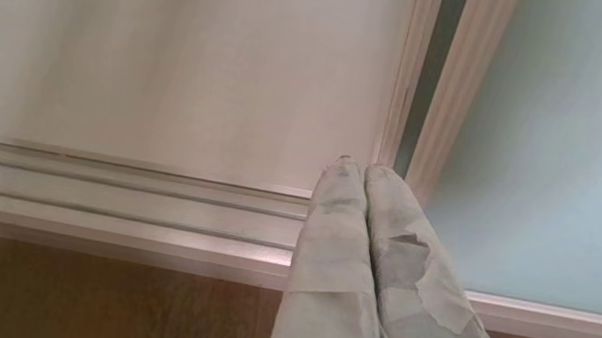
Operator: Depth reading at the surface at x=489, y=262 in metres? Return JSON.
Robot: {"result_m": 0.534}
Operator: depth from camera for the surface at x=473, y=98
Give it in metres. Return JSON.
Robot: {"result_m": 0.344}
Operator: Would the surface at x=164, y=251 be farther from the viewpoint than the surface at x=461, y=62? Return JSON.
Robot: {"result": true}
